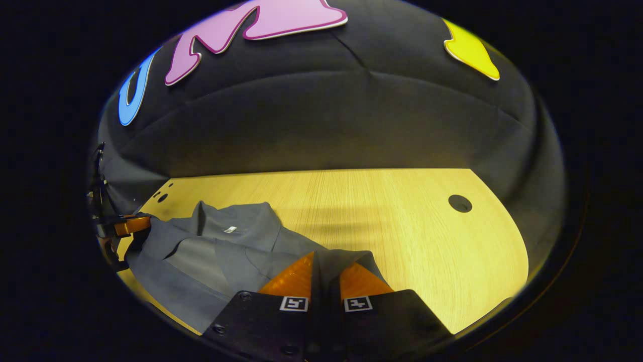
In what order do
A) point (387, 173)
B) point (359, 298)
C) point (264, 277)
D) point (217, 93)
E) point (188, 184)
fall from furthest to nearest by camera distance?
point (188, 184), point (387, 173), point (217, 93), point (264, 277), point (359, 298)

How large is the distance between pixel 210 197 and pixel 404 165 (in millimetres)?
477

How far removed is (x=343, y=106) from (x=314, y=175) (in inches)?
7.25

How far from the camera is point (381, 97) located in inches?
8.12

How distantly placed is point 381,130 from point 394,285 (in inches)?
10.83

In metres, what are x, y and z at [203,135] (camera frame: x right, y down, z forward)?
(-0.268, -0.126, 0.271)

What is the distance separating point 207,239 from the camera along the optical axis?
7.82 inches

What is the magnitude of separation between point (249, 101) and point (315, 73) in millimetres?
121

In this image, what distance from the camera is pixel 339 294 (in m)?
0.071

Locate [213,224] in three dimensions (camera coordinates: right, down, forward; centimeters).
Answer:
(-20.2, 8.4, 24.1)

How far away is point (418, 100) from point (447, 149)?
15.6 cm

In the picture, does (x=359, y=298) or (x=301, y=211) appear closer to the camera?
(x=359, y=298)

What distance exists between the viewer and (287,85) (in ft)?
0.649

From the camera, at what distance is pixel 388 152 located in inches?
11.98

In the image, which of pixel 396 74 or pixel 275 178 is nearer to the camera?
pixel 396 74

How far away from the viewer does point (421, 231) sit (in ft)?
0.659

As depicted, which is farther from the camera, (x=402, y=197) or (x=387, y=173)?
(x=387, y=173)

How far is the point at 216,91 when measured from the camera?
18.8 cm

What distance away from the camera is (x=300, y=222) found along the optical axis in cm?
25.1

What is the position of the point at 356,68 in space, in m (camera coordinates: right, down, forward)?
(0.049, -0.190, 0.170)

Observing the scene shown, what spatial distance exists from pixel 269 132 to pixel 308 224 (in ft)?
0.661

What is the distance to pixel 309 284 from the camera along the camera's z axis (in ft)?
0.273

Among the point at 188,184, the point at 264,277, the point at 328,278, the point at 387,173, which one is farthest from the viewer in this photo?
the point at 188,184
